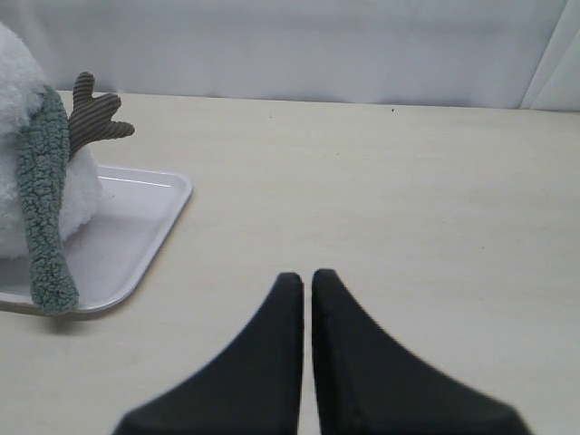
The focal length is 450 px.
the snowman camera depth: 27.9 cm
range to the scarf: 28.9 cm
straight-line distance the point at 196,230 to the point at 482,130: 41.1 cm
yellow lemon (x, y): no yellow lemon in view
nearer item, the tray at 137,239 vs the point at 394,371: the point at 394,371
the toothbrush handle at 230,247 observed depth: not found
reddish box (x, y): not visible
